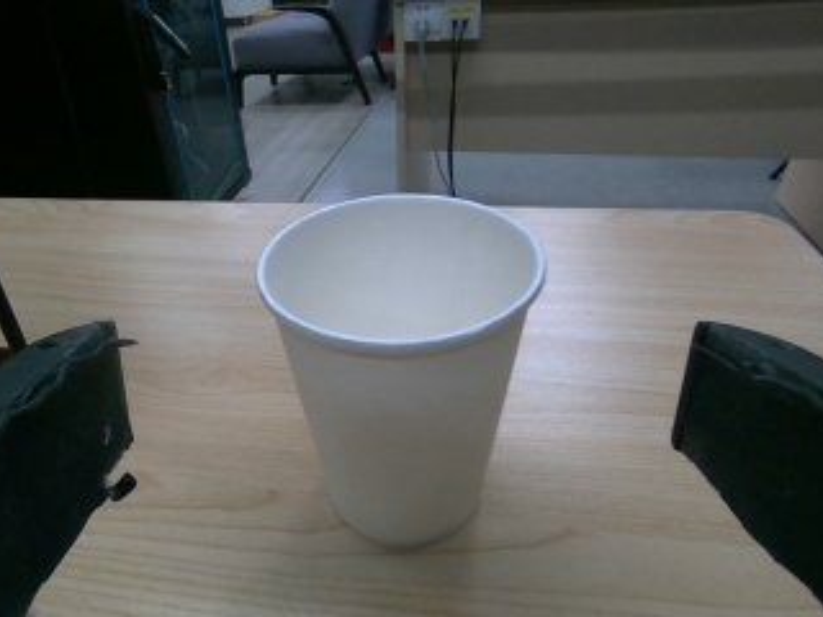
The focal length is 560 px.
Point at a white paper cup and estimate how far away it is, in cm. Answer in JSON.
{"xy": [402, 276], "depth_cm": 18.5}
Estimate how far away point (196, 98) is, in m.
1.72
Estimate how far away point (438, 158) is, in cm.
143.6
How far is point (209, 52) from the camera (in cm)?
179.7
